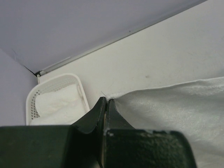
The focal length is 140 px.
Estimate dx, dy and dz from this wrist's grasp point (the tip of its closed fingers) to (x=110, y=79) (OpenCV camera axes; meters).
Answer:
(0.000, -0.044, 0.473)

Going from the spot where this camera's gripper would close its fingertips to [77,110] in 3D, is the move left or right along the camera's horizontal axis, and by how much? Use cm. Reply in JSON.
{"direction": "left", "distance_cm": 11.6}

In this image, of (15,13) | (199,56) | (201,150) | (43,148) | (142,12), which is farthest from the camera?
(142,12)

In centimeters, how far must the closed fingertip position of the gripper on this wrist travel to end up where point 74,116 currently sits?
36.7

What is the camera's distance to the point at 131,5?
616mm

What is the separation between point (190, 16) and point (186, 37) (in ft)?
0.485

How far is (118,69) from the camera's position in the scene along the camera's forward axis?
638mm

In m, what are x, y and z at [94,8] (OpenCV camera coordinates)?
(-0.068, -0.321, 0.563)

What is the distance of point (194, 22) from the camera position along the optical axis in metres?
0.670

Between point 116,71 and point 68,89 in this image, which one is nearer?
point 68,89

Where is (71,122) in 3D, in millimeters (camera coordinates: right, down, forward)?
(-139, 128, 477)

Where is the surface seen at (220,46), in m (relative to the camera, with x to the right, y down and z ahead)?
(0.470, -0.168, 0.582)

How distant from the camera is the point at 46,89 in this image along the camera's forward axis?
60.1cm

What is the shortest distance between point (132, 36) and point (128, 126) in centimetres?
69.9

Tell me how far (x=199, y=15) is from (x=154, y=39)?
0.862 feet

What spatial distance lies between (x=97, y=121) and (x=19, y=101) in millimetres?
593

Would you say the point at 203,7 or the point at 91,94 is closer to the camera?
the point at 91,94

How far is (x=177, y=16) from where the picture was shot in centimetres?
71.1

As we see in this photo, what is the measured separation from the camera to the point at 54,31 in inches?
23.15

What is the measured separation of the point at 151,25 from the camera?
0.724 metres

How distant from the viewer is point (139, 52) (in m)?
0.656

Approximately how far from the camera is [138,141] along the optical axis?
3.1cm

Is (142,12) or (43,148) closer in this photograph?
(43,148)

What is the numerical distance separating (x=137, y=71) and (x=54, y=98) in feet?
1.204

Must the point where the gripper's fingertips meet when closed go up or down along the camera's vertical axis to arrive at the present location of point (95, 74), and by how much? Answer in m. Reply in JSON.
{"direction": "up", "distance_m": 0.070}

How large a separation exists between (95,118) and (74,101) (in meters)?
0.457

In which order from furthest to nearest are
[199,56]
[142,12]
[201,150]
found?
[142,12]
[199,56]
[201,150]
